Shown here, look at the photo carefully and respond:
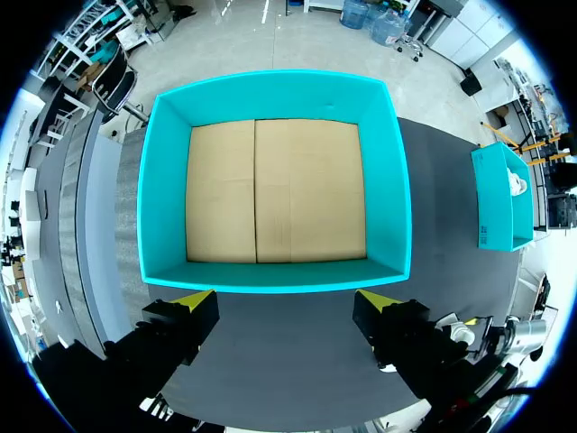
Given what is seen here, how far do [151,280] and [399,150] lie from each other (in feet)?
1.261

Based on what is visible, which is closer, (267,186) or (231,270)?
(231,270)

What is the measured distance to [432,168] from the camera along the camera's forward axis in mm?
351

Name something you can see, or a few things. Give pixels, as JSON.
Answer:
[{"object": "box", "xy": [500, 199]}]

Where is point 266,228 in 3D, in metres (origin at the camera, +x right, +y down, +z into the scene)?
(-0.037, 0.014, 0.344)

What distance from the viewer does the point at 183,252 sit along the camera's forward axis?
0.330m

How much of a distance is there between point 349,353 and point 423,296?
0.224 meters

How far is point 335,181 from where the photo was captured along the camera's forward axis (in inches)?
13.63

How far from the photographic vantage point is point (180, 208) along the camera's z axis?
1.063 ft

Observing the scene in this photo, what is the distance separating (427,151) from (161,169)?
1.864 ft

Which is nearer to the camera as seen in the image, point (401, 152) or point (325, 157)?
point (401, 152)

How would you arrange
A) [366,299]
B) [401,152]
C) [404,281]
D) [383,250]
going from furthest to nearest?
[404,281], [383,250], [401,152], [366,299]

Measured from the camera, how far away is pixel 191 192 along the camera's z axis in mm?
343

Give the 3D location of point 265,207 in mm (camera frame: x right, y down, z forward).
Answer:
(-39, -24, 345)

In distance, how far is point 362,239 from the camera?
0.347 m

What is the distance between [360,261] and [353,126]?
272mm

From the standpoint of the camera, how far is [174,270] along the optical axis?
269 mm

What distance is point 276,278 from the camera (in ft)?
0.811
